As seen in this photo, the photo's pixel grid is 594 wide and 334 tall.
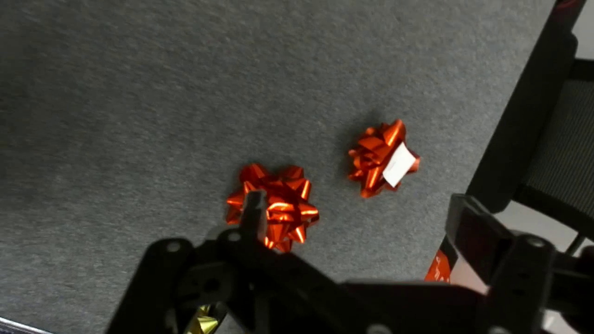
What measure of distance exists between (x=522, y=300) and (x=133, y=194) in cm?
21.3

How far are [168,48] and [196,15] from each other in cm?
2.5

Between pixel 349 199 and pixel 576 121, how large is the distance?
58.8cm

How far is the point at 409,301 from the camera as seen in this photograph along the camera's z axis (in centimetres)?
8.9

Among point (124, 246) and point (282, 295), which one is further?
point (124, 246)

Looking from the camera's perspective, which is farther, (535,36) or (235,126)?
(535,36)

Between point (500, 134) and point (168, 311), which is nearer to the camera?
point (168, 311)

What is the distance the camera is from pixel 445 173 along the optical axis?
353 mm

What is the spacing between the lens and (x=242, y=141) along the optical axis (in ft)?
0.787

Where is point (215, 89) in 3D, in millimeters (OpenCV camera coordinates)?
(-52, -51, 219)

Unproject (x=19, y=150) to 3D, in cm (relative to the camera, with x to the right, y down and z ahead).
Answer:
(-15.1, -1.0, 18.6)

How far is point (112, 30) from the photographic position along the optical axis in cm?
18.5

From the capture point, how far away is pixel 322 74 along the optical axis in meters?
0.249

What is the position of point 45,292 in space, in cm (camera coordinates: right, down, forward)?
(-16.2, 8.0, 22.0)

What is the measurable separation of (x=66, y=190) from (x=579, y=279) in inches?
9.73

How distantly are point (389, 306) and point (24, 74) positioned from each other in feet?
0.667

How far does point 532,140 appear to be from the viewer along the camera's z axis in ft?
2.255

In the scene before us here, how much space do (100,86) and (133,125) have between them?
0.090 ft

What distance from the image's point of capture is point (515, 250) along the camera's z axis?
0.106 metres

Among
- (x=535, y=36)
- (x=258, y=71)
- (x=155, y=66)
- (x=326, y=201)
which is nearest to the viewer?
(x=155, y=66)

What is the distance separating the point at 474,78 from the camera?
32.2 centimetres

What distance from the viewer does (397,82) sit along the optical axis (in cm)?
28.2

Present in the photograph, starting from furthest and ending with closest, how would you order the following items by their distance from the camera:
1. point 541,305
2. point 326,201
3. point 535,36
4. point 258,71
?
point 535,36 → point 326,201 → point 258,71 → point 541,305
